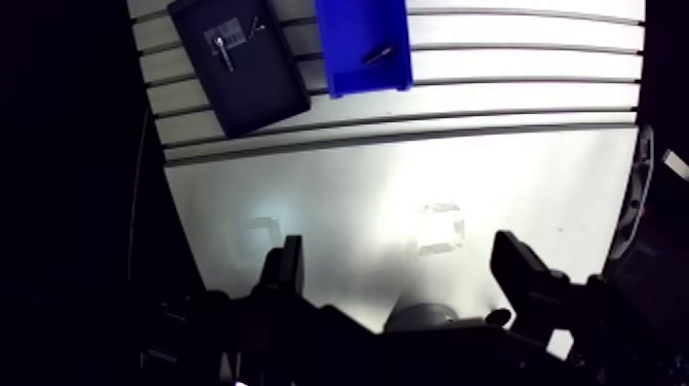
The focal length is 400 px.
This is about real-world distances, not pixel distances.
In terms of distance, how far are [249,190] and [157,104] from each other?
19.4 centimetres

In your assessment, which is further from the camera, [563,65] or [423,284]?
[423,284]

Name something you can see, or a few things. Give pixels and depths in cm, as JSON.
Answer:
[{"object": "blue bin", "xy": [354, 21], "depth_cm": 47.8}, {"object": "black tray", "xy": [262, 86], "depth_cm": 51.8}]

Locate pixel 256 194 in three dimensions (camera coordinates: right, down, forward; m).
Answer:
(-0.111, -0.004, 0.593)

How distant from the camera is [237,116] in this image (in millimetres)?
538

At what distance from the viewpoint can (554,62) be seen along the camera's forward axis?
0.49m

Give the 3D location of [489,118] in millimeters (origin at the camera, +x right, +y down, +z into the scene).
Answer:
(236, -116, 540)

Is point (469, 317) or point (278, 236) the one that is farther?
point (469, 317)

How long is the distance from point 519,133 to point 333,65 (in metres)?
0.29

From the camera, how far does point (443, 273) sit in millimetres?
661

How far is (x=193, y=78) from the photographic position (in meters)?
0.52

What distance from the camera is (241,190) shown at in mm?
589

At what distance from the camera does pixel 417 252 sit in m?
0.64

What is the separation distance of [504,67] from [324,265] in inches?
16.68

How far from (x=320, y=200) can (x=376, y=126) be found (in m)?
0.14

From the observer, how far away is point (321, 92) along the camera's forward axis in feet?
1.76

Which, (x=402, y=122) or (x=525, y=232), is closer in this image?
(x=402, y=122)

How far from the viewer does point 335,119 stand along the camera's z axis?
0.55m
